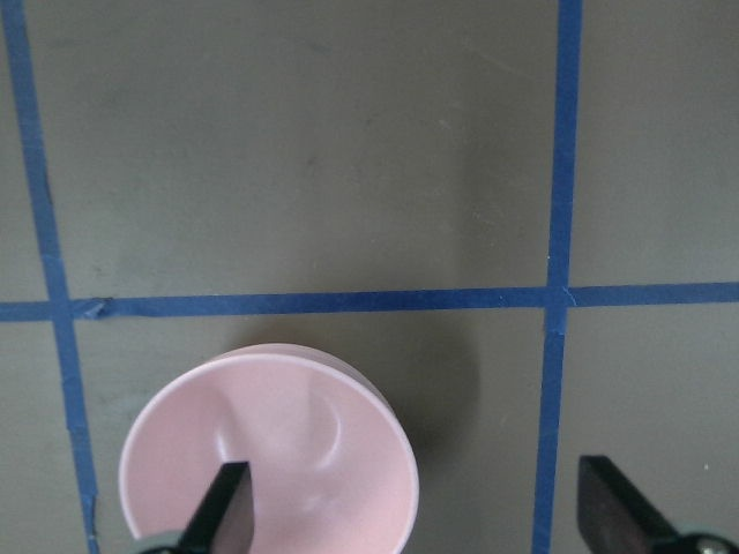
1. The spot at x=144, y=462 — depth?
The spot at x=144, y=462 sits about 22.3 centimeters away.
2. Depth estimate for the spot at x=662, y=268, please.
Looks like 24.8 centimeters.
3. Next, the distance between the bowl seen at x=273, y=461 and the spot at x=547, y=270.
Estimated: 16.4 centimeters.
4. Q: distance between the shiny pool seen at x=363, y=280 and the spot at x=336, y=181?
I don't see the shiny pool anywhere in the frame.
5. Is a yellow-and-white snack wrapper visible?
no
